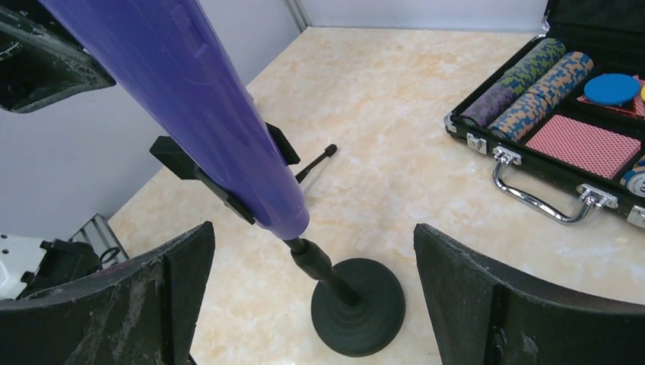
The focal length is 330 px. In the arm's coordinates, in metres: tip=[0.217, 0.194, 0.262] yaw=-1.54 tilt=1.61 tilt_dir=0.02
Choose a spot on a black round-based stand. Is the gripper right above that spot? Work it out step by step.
Black round-based stand: pixel (357, 328)
Spot straight below the gripper: (314, 230)
Gap right in the picture ≈ -0.053 m (as if seen from straight overhead; perspective puts the point's pixel right of the landing spot)
Gap up in the picture ≈ 0.039 m (as if seen from straight overhead; perspective puts the point's pixel below the landing spot)
Picture right, in the arm's axes = (cos(yaw), sin(yaw)) = (cos(-1.54), sin(-1.54)) = (0.031, -1.000)
Picture up, in the arm's axes = (-sin(yaw), cos(yaw)) = (1.000, 0.031)
Move = gap right * picture right + gap up * picture up = -0.053 * (0.031, -1.000) + 0.039 * (1.000, 0.031) = (0.037, 0.054) m
New position = tip + move = (0.217, 0.194) + (0.037, 0.054) = (0.254, 0.248) m
Length of the move = sqrt(0.037^2 + 0.054^2) = 0.065 m
Lined up (within 0.02 m)? 0.065 >= 0.02, so no
